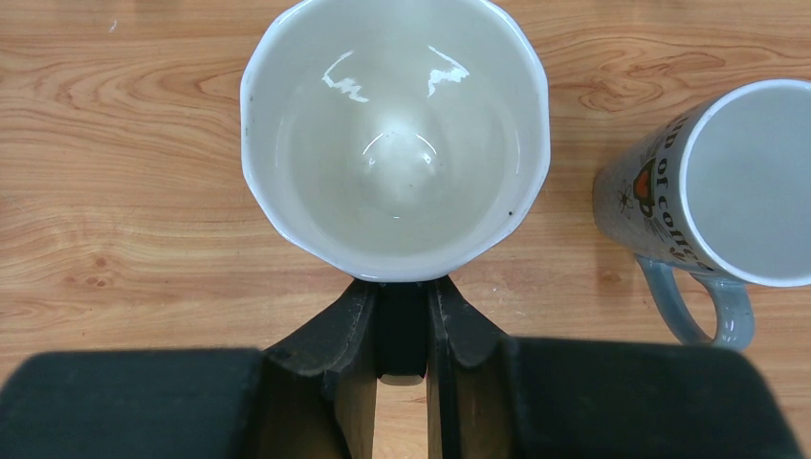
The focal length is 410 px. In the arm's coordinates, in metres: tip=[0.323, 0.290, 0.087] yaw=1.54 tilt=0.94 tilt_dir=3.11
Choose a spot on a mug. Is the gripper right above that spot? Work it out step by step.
Mug: pixel (395, 91)
Where the gripper would land: (384, 276)
Offset right in the image ≈ 0.005 m
Offset up in the image ≈ 0.059 m
Image right, in the arm's axes = (cos(yaw), sin(yaw)) = (cos(1.54), sin(1.54)) = (0.031, 1.000)
Image up, in the arm's axes = (-sin(yaw), cos(yaw)) = (-1.000, 0.031)
Move = offset right * image right + offset up * image up = 0.005 * (0.031, 1.000) + 0.059 * (-1.000, 0.031) = (-0.059, 0.007) m
Goal = tip + move = (0.323, 0.290) + (-0.059, 0.007) = (0.264, 0.297) m
Distance to move = sqrt((-0.059)^2 + 0.007^2) = 0.059 m
Lined up (within 0.02 m)? 0.059 >= 0.02, so no
